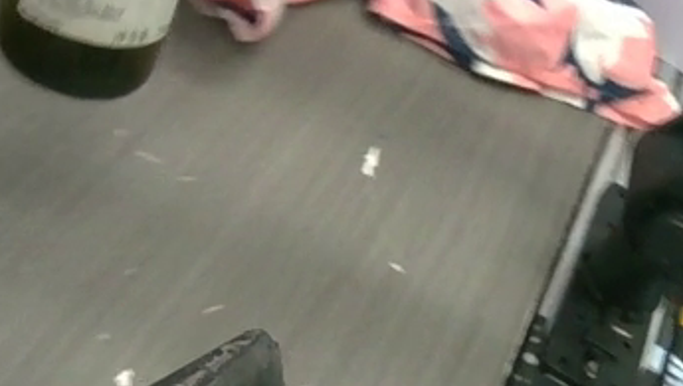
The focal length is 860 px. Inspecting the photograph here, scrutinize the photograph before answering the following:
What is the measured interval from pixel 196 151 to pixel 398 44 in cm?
21.1

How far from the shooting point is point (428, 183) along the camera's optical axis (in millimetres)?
629

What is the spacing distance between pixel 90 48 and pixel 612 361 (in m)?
0.38

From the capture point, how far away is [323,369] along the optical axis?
0.51 meters

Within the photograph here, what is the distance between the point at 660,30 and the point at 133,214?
52.7 cm

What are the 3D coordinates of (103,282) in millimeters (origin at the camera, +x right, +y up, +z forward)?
(-129, -51, 511)

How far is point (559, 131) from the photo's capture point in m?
0.71

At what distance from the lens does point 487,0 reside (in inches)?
26.79

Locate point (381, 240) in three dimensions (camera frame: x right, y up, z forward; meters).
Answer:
(0.028, -0.032, 0.585)

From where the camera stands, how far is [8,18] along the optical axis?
41.4cm

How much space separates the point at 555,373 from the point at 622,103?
0.936ft

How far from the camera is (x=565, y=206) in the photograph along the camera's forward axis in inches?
25.72

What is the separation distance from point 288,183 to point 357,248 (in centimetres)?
6.5

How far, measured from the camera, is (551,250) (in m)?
0.62

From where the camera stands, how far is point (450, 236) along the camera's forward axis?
1.978ft

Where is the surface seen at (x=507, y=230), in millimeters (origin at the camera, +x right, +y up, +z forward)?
(123, -28, 622)

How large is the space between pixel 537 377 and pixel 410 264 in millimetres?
114

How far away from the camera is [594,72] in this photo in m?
0.71
